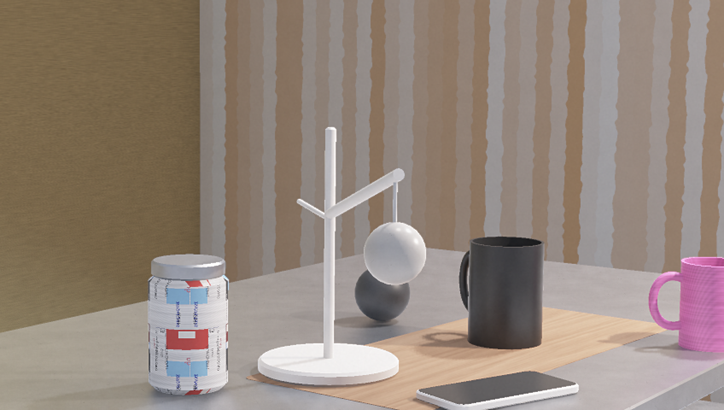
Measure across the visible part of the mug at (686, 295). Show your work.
True size ≈ 9.9 cm
Opposite edges: (686, 258), (686, 348)
Apparent size = 348 - 258 = 90 px
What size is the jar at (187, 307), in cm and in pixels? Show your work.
True size ≈ 13.4 cm
Opposite edges: (187, 254), (187, 394)
Apparent size = 394 - 254 = 140 px
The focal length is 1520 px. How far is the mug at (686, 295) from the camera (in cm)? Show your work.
Distance = focal length × true size / apparent size = 1520 × 9.9 / 90 = 167.2 cm
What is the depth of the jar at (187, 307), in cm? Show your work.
Distance = focal length × true size / apparent size = 1520 × 13.4 / 140 = 145.5 cm
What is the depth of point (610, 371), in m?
1.567
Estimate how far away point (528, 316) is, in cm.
166.3
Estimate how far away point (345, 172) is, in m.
5.547
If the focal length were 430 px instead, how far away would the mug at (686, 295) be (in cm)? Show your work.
Distance = focal length × true size / apparent size = 430 × 9.9 / 90 = 47.3 cm
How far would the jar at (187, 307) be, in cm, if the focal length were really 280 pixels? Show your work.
Distance = focal length × true size / apparent size = 280 × 13.4 / 140 = 26.8 cm
